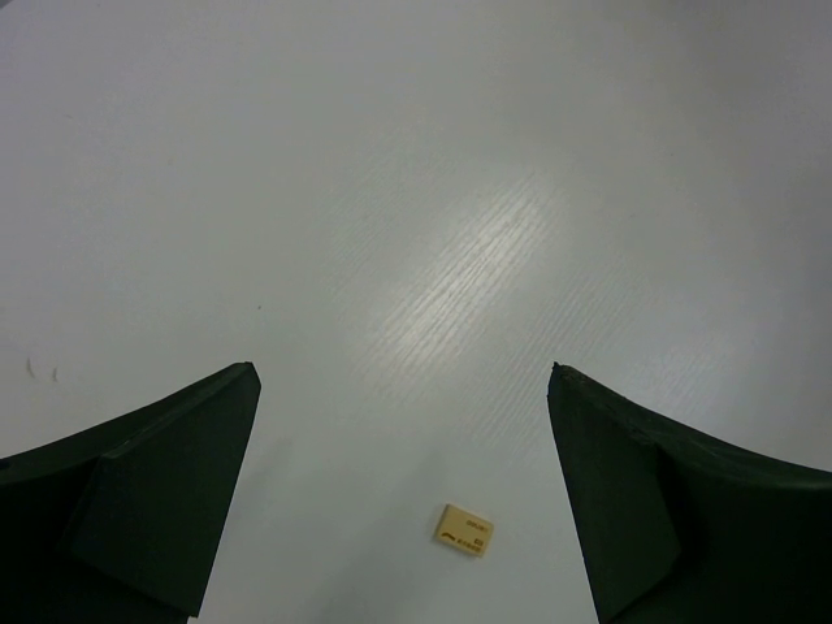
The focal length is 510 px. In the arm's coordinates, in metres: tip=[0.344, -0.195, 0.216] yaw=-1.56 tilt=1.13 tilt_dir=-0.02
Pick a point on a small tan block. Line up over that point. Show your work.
Small tan block: pixel (460, 529)
Going straight down, the gripper lands at: (393, 417)
Error right in the picture ≈ 0.043 m
Error up in the picture ≈ -0.071 m
Picture right, in the arm's axes = (cos(yaw), sin(yaw)) = (cos(-1.56), sin(-1.56)) = (0.011, -1.000)
Picture up, in the arm's axes = (-sin(yaw), cos(yaw)) = (1.000, 0.011)
Move = error right × picture right + error up × picture up = 0.043 × (0.011, -1.000) + (-0.071) × (1.000, 0.011) = (-0.071, -0.044) m
New position = tip + move = (0.344, -0.195) + (-0.071, -0.044) = (0.273, -0.239) m
Distance to move = √((-0.071)² + (-0.044)²) = 0.084 m
Lined up already (within 0.02 m)? 0.084 ≥ 0.02, so no
